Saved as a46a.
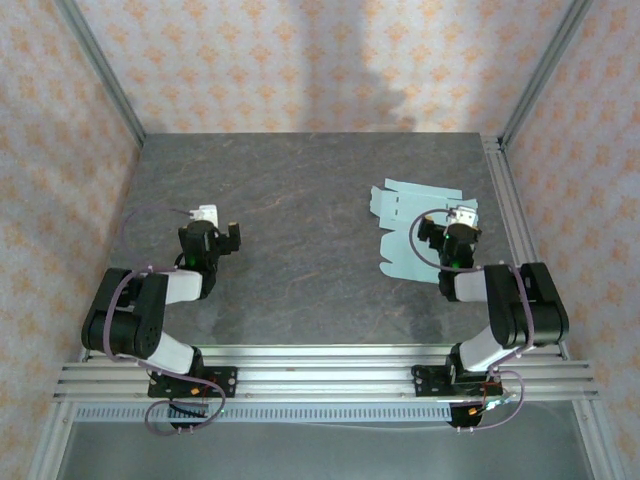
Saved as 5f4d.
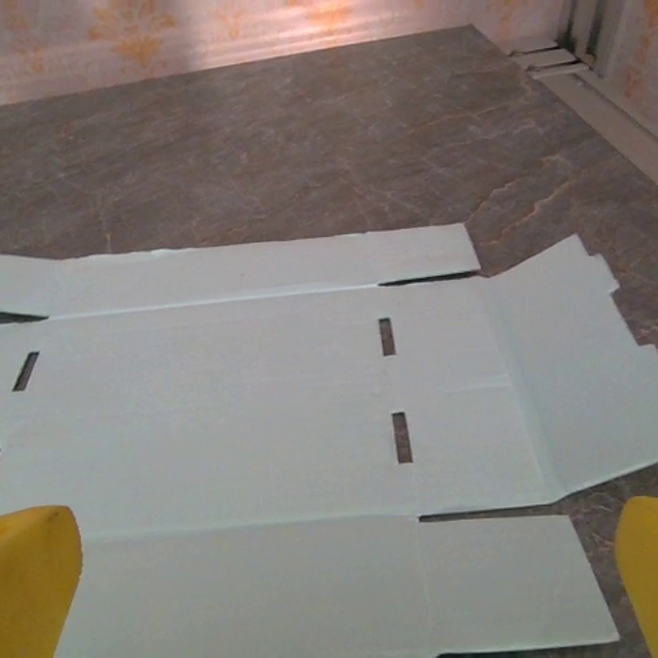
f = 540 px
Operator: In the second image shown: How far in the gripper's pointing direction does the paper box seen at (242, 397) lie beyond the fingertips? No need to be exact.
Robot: 4 inches.
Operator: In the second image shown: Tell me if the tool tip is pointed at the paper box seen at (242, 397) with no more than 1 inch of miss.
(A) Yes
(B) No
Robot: (B)
